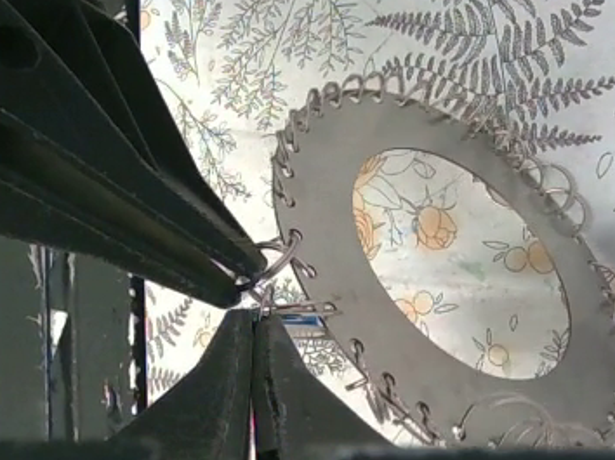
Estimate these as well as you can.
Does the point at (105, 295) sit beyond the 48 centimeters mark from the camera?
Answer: No.
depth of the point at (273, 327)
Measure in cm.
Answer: 13.1 centimeters.
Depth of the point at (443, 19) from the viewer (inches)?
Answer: 11.6 inches.
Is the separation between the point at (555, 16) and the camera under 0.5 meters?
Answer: Yes.
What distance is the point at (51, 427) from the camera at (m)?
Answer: 0.375 meters.
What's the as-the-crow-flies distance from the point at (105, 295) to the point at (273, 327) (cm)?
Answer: 25.7 centimeters.
